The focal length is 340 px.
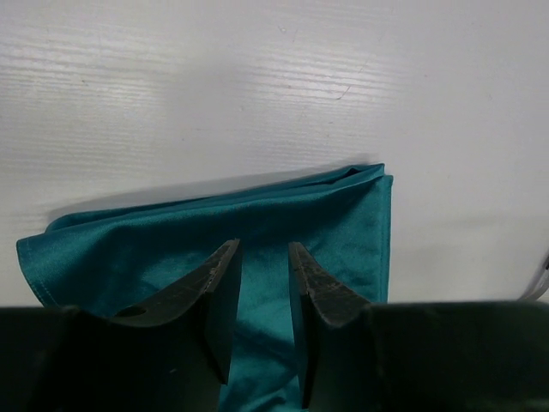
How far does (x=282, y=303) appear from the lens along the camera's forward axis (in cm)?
26.9

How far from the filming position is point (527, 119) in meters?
0.28

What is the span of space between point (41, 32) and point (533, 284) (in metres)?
0.46

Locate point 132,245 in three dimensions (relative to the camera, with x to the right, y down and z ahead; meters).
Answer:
(-0.093, 0.022, 0.215)

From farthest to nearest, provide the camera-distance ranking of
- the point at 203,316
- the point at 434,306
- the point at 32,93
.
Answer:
1. the point at 32,93
2. the point at 203,316
3. the point at 434,306

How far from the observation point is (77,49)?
185 millimetres

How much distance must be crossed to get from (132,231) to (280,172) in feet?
0.34

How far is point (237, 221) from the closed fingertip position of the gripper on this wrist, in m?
0.09

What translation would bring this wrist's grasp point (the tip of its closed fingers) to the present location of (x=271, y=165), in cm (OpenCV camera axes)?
(0.2, -4.8, 8.5)

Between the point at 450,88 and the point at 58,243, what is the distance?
0.938 feet

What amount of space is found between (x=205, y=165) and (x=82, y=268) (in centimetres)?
9.9

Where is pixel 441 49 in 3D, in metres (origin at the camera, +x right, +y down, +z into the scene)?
(0.118, -0.115, 0.237)

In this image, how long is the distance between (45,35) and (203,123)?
94 millimetres

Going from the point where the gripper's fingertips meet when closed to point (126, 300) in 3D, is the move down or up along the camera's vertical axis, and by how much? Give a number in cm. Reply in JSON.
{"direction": "down", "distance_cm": 4.6}

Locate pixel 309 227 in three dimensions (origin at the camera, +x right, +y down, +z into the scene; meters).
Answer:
(0.024, 0.012, 0.252)

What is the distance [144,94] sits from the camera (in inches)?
7.92

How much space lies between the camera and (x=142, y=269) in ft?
0.75

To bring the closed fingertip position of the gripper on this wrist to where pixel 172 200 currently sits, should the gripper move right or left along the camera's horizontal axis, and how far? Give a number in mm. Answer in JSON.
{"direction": "left", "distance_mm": 64}

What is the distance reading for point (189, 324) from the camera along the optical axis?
2.65 inches

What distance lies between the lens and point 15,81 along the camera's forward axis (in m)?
0.18

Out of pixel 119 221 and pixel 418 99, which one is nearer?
pixel 119 221

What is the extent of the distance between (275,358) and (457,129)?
240 millimetres

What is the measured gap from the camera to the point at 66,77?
0.19 meters

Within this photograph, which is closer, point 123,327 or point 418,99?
point 123,327

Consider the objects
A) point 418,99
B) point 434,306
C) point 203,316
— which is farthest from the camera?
point 418,99

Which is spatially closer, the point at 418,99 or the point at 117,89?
the point at 117,89

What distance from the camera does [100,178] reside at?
210 millimetres
